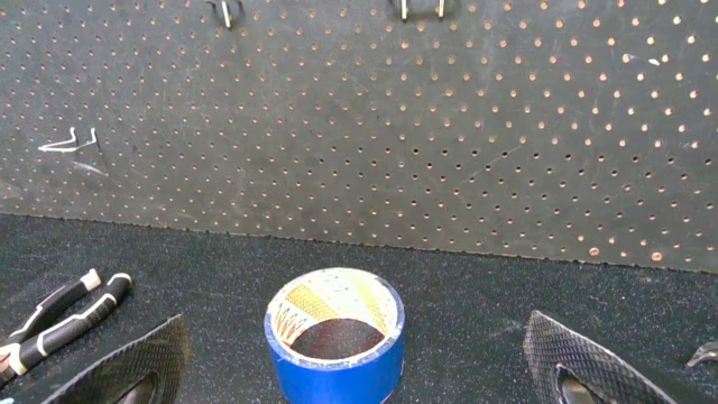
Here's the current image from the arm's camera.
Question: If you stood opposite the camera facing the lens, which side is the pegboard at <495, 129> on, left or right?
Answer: left

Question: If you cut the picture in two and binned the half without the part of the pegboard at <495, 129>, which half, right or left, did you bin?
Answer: left

